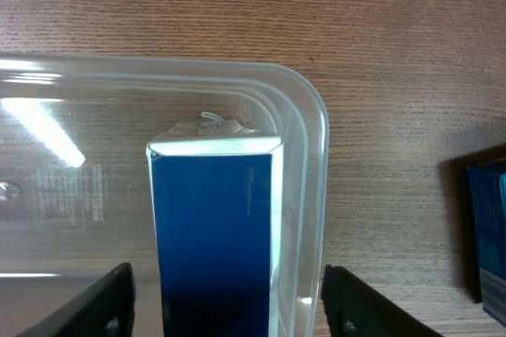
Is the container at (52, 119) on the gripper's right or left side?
left
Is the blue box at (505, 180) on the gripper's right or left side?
right
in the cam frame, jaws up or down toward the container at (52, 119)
up
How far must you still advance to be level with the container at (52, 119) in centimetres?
10.1 cm
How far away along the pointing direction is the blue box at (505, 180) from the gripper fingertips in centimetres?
8.4 cm
